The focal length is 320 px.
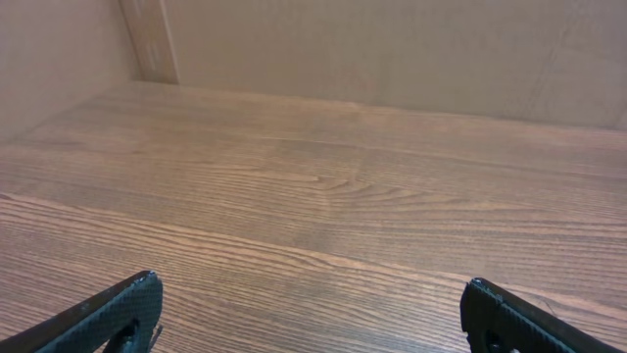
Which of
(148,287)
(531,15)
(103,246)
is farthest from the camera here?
(531,15)

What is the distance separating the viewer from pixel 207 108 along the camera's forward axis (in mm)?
581

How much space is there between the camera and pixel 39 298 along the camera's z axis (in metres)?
0.266

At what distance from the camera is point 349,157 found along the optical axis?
45.1 cm

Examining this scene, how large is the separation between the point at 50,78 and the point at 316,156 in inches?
18.58

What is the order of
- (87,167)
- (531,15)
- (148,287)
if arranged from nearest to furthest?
(148,287) → (87,167) → (531,15)

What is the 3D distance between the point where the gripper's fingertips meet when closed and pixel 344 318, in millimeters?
182

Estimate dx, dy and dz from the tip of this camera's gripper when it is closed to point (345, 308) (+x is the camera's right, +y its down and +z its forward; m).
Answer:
(0.027, 0.075, 0.168)

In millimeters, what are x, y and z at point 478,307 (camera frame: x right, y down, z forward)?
(45, 36, 87)

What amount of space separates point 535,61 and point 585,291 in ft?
1.270

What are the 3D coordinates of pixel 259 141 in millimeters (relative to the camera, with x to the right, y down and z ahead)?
(-84, -55, 484)

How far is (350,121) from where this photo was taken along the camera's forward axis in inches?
21.44

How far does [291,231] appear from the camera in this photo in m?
0.333

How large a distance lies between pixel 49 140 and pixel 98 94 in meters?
0.178

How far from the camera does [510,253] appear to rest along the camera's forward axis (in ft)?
1.028

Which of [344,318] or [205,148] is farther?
[205,148]

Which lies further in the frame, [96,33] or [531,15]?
[96,33]

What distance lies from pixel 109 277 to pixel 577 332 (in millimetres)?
329

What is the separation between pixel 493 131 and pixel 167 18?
0.626 meters

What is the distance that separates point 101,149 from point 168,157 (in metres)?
0.107

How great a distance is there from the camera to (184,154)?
45.2cm

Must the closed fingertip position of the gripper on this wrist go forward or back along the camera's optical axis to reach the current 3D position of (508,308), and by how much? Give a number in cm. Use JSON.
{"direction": "back", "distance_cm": 2.1}

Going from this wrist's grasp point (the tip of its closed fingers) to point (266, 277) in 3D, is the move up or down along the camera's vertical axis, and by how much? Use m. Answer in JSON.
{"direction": "down", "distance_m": 0.057}

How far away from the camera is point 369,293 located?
0.275 meters

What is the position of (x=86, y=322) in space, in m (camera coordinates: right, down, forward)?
(-0.047, 0.030, 0.065)

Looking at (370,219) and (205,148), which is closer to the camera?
(370,219)

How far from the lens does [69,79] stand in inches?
21.96
